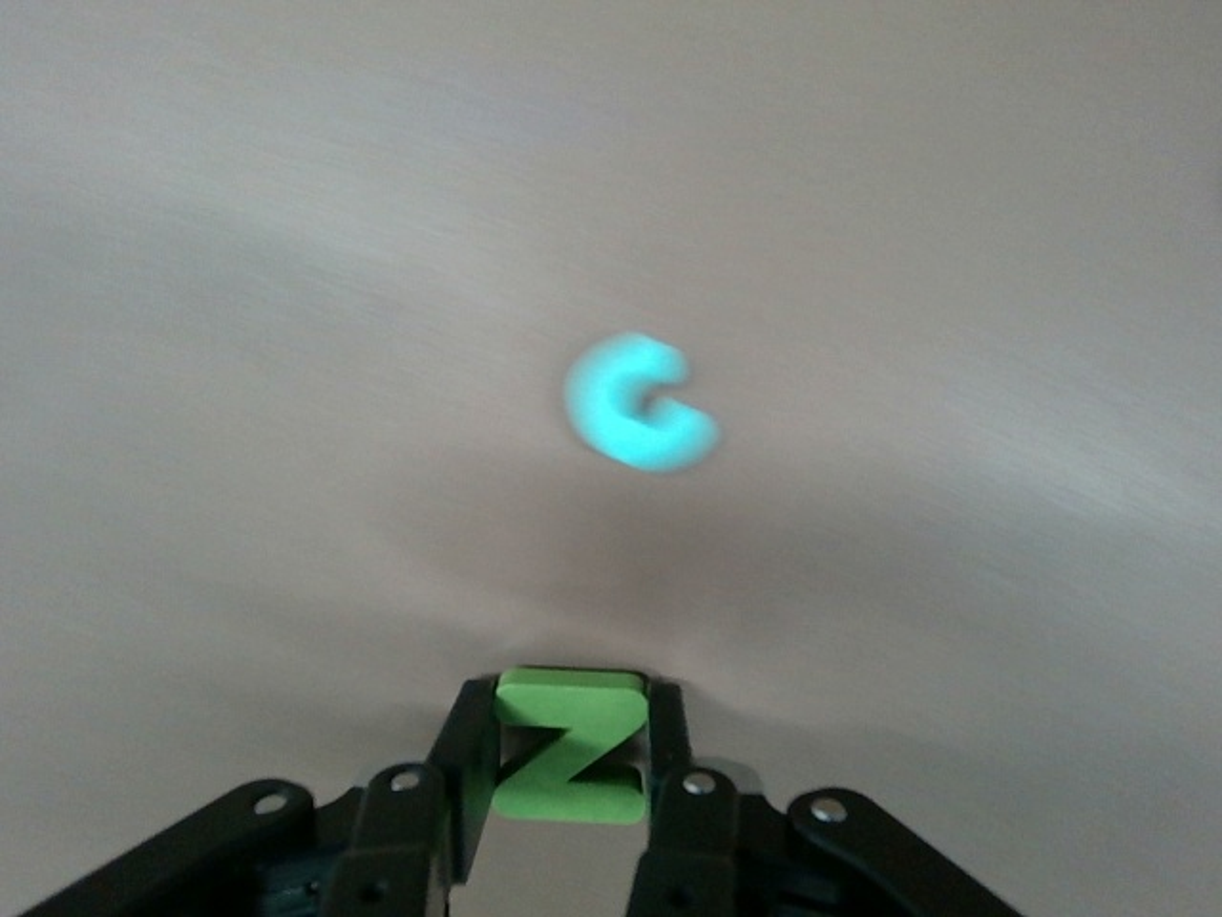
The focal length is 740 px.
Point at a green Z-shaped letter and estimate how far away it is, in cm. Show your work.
Location: (600, 707)
Opposite edges: (568, 819), (573, 670)
Span in pixels = sqrt((573 - 568)^2 + (819 - 670)^2) = 149 px
True span ≈ 3.1 cm
Depth = focal length * true span / span in pixels = 740 * 3.1 / 149 = 15.4 cm
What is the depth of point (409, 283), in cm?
15.2
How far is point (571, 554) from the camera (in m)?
0.158
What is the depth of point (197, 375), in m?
0.154
